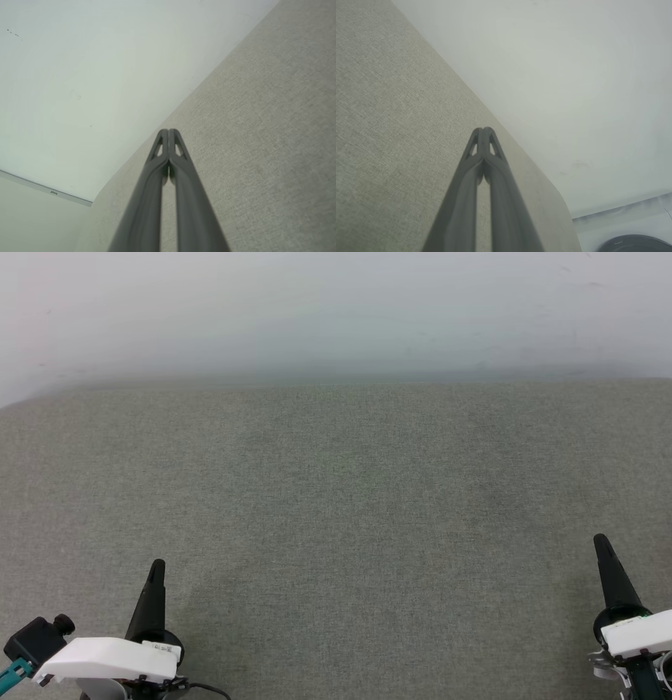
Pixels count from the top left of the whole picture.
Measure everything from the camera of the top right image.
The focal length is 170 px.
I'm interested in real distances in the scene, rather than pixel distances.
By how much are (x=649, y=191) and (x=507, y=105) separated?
984 millimetres

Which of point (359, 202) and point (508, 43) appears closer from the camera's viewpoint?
point (359, 202)

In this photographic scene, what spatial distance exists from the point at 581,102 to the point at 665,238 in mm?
870

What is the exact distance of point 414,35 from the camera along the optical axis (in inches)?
12.33

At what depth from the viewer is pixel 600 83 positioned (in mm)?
614

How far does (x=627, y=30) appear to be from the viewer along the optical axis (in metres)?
0.515

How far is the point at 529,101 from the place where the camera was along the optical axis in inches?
25.60

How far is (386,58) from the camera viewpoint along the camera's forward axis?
214 millimetres

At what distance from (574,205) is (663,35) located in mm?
942

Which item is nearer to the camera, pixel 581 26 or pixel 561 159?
pixel 581 26

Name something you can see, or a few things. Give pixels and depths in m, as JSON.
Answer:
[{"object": "white appliance", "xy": [655, 224], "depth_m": 0.932}]

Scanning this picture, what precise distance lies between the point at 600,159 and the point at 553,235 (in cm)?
57.1

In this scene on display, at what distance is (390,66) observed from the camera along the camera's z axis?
21.4 centimetres

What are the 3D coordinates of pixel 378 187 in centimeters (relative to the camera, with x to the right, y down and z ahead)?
(-11.2, 5.5, 14.3)

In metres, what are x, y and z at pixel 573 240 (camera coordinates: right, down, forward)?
(0.198, 0.328, 0.506)

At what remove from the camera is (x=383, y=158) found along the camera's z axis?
156mm

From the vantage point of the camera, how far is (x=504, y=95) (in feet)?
2.075

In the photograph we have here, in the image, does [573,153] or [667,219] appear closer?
[573,153]
